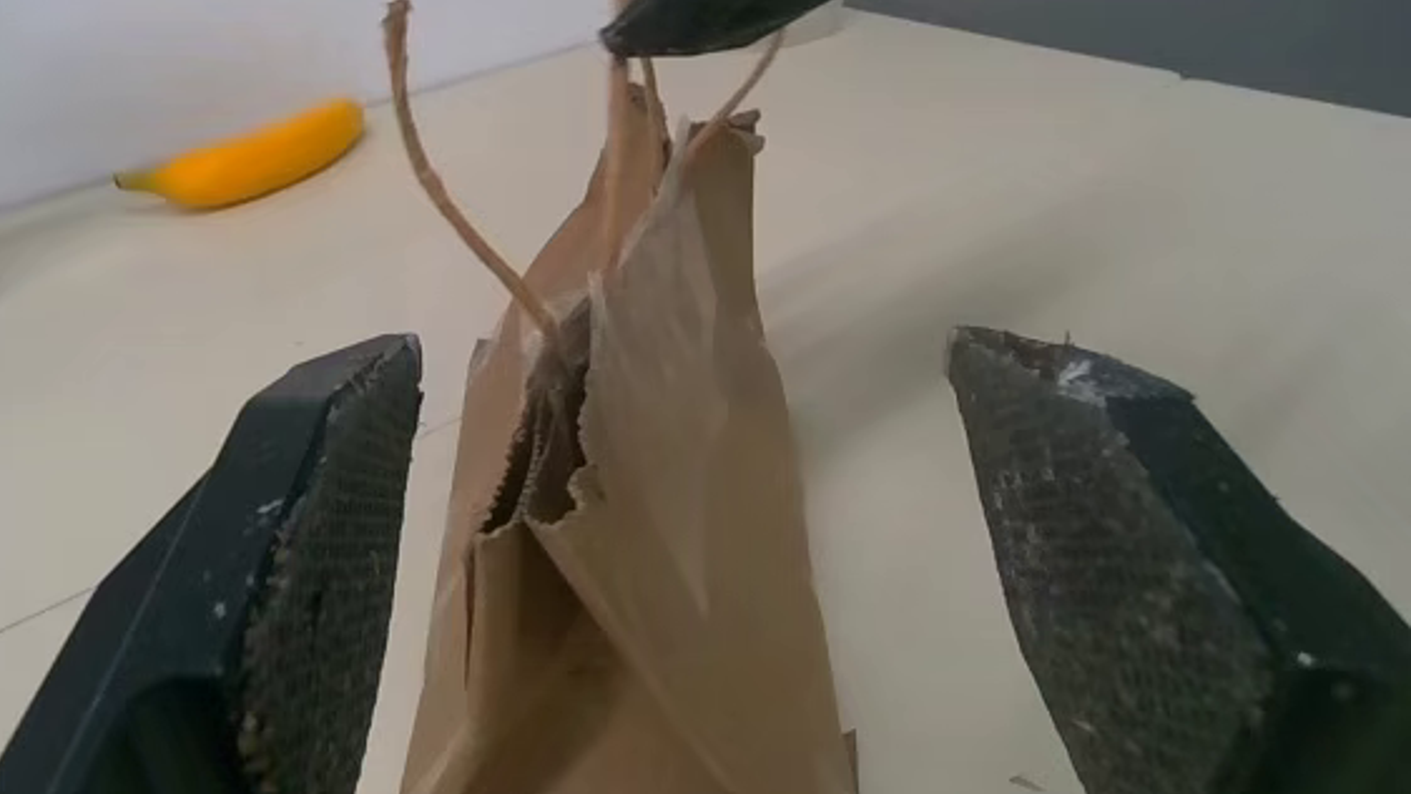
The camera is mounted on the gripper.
Prompt: Measure the width of the banana at (252, 167) from the image. [centimeters]
Response: 3.7 centimeters

Prompt: The banana at (252, 167) length? [centimeters]
Response: 13.6 centimeters

Prompt: Find the distance between the banana at (252, 167) and the camera. [centimeters]
Response: 60.9 centimeters

